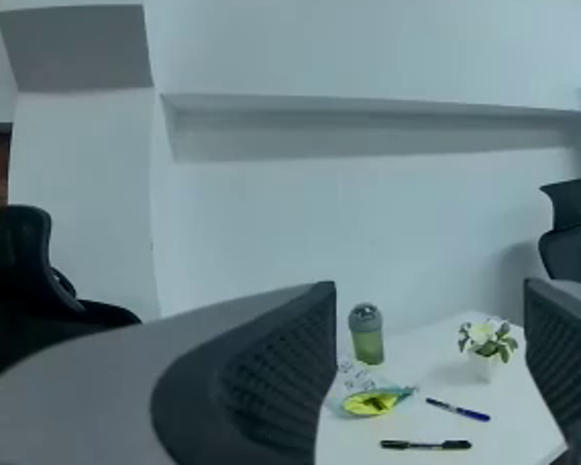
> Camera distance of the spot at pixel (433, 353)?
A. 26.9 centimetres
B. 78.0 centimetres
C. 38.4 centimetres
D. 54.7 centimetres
B
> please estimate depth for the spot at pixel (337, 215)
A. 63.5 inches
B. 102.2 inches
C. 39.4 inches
C
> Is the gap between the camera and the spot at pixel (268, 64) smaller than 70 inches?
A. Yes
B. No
A
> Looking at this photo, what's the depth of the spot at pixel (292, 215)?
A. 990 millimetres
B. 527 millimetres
A
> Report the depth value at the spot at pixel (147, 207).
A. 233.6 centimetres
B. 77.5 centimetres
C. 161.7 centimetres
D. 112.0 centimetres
B
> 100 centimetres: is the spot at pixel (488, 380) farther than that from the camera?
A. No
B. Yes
A
